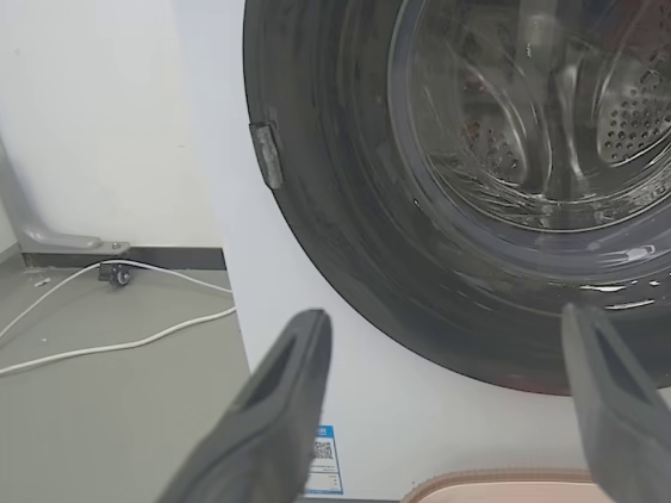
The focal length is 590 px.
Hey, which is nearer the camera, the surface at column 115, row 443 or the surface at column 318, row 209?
the surface at column 318, row 209

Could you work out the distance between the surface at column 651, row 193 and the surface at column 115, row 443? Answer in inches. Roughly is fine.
roughly 30 in

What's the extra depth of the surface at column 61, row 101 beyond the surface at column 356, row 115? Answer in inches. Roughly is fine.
roughly 29 in

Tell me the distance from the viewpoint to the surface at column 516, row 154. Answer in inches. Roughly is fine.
roughly 19 in

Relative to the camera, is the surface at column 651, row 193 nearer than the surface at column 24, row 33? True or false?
true

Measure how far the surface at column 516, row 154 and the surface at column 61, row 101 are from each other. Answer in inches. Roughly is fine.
roughly 38 in

